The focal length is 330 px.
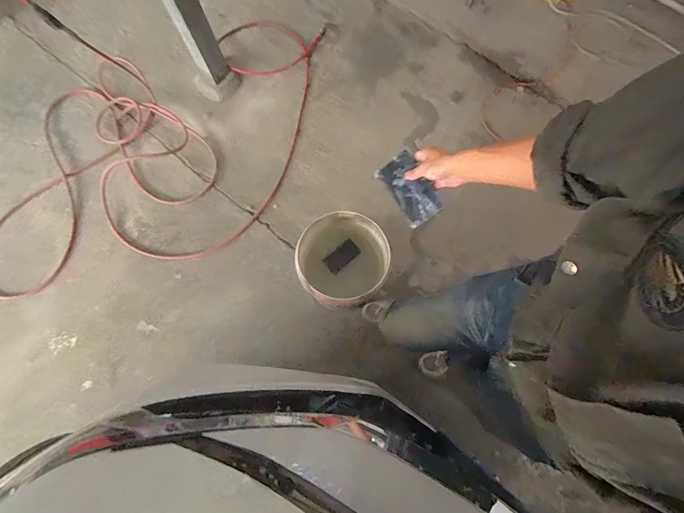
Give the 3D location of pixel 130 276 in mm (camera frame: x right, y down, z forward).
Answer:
(-953, 89, 1463)

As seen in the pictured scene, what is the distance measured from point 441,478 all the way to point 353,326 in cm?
76.1

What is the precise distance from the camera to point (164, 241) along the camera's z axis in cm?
146.3

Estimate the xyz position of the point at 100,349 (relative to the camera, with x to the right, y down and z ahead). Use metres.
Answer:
(-1.023, 0.394, 1.376)

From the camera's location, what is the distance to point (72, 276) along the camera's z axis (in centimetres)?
145.9

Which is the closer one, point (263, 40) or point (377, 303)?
point (377, 303)

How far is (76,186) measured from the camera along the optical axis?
152.5cm

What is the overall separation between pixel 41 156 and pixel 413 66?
1928 millimetres

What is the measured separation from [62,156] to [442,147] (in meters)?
1.85

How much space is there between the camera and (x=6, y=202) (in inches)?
60.20

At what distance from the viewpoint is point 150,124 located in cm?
159.4

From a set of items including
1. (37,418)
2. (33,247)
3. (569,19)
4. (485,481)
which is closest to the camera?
(485,481)

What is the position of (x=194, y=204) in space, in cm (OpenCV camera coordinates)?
(-69.3, -24.5, 152.7)

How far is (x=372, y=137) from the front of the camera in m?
1.58

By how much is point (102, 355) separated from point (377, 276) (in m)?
1.20

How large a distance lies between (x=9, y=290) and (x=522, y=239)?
2.24 m

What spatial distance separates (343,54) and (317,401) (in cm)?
161.0

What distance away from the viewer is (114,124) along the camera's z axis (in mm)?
1598

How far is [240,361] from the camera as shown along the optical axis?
1300mm

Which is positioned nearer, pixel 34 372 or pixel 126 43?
pixel 34 372

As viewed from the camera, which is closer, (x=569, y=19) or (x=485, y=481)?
(x=485, y=481)

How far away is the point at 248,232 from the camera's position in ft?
4.80

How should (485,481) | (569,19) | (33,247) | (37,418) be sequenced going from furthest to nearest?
(569,19) > (33,247) > (37,418) > (485,481)
